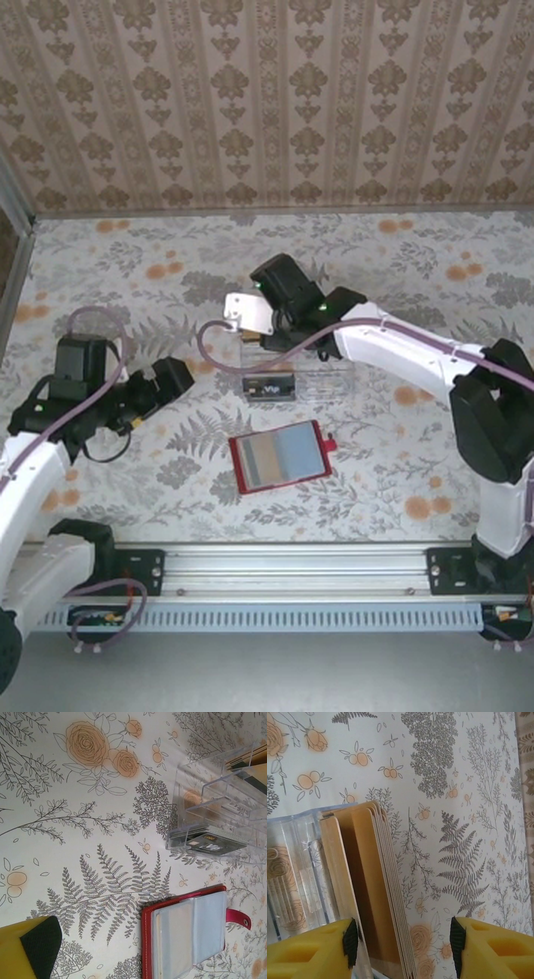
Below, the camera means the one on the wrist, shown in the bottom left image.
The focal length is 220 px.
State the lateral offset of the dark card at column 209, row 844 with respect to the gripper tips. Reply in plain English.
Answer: Around 0.056 metres right.
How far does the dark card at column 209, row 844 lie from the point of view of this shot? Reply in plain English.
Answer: It's roughly 0.260 metres from the lens.
